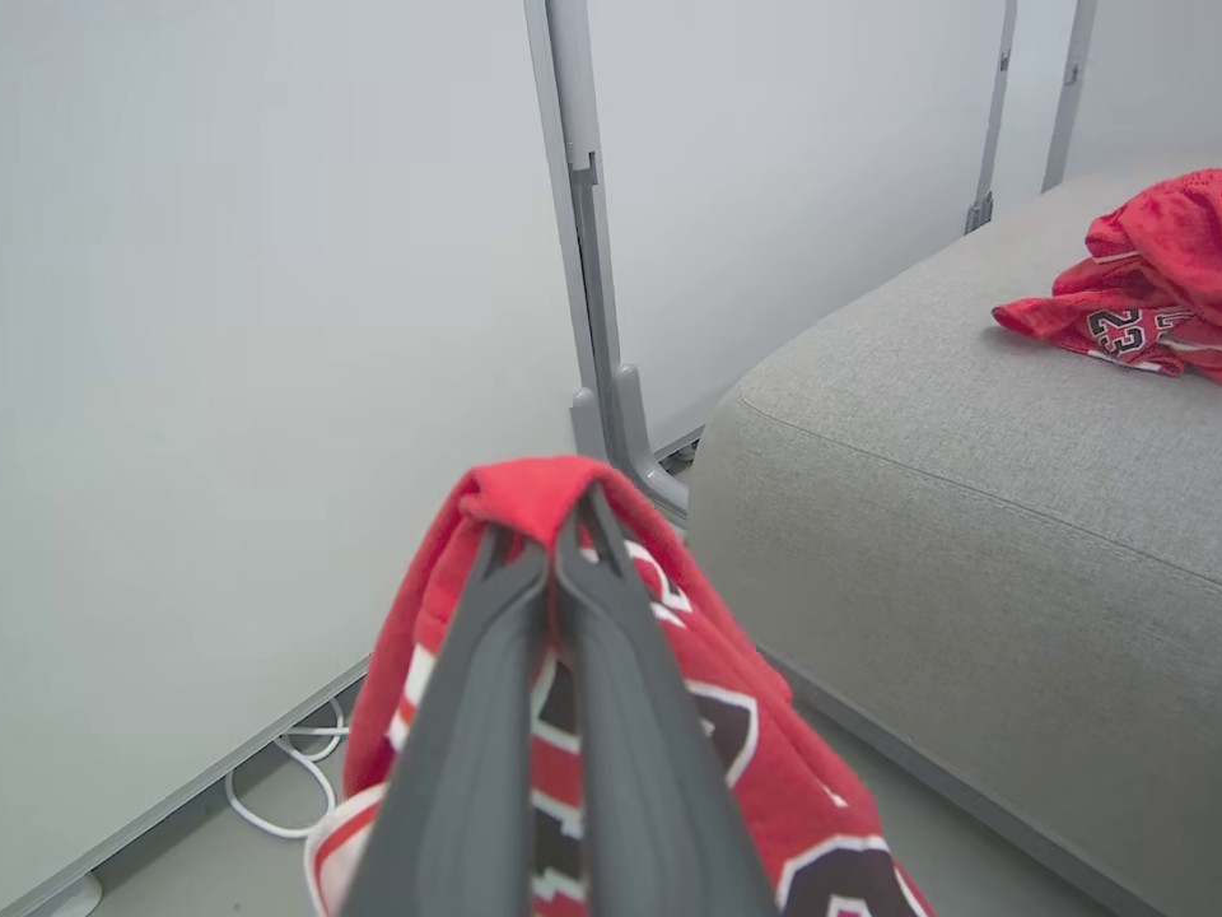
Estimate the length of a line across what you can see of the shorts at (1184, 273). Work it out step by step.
Actual size ≈ 12.9 cm
Edge pixels: (1160, 373), (1209, 170)
Size in pixels = √((1209 - 1160)² + (373 - 170)²) = 209 px
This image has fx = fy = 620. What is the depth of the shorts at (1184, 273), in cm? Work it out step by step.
Depth = focal length × actual size / size in pixels = 620 × 12.9 / 209 = 38.3 cm
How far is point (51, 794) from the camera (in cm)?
50.2
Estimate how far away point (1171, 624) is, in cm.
30.1
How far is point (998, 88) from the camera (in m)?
1.251
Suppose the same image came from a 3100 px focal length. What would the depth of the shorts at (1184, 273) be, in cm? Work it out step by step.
Depth = focal length × actual size / size in pixels = 3100 × 12.9 / 209 = 191.3 cm
